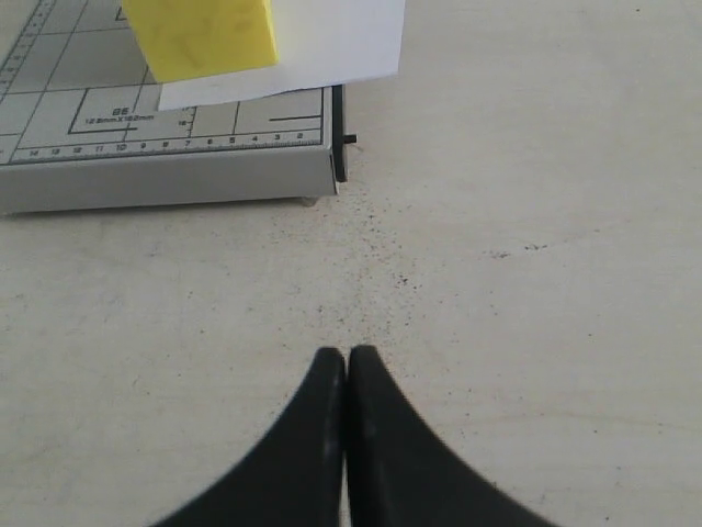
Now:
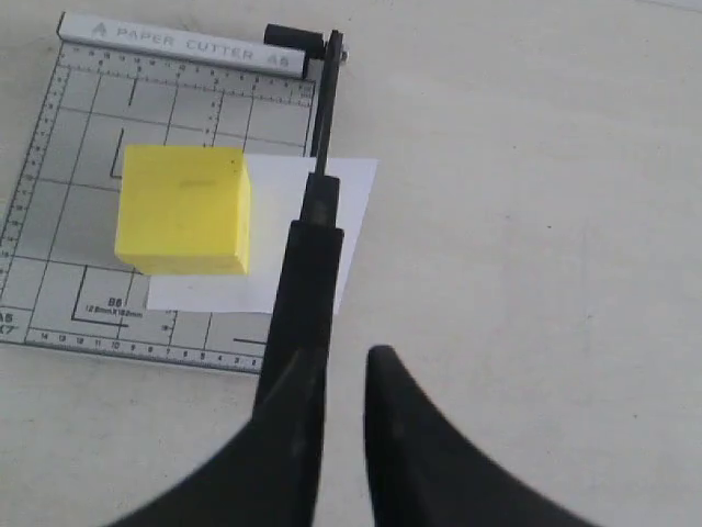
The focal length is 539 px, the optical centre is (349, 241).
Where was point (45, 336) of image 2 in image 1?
[35, 153]
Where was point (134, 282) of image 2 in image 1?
[143, 91]
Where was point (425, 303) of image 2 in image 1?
[512, 100]
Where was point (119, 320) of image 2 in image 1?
[125, 125]
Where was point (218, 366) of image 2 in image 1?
[253, 146]
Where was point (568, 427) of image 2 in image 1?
out of view
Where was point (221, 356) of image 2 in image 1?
[255, 136]
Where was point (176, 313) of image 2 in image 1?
[194, 109]
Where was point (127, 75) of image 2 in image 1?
out of view
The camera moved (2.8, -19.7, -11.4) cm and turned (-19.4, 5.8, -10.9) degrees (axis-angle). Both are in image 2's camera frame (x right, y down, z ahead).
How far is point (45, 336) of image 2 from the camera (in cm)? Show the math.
Same point in image 1: (35, 153)
Lens distortion: small
Corrected for the turn = (35, 153) rotated by (19.4, -5.8, 10.9) degrees = (-52, -150)
Shift in y = -150 - 336 = -486 px
Pixels from centre = -150 - 241 = -391 px
Depth = (focal length * move down - pixels from centre * move ahead) / shift = (539 * (-19.7) - (-391) * (-11.4)) / (-486) = (-10618.3 - 4457.4) / (-486) = -15075.7 / (-486) = 31.0 cm
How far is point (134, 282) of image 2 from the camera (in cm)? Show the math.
Same point in image 1: (143, 91)
Lens distortion: small
Corrected for the turn = (143, 91) rotated by (19.4, -5.8, 10.9) degrees = (90, -205)
Shift in y = -205 - 282 = -487 px
Pixels from centre = -205 - 241 = -446 px
Depth = (focal length * move down - pixels from centre * move ahead) / shift = (539 * (-19.7) - (-446) * (-11.4)) / (-487) = (-10618.3 - 5084.4) / (-487) = -15702.7 / (-487) = 32.2 cm
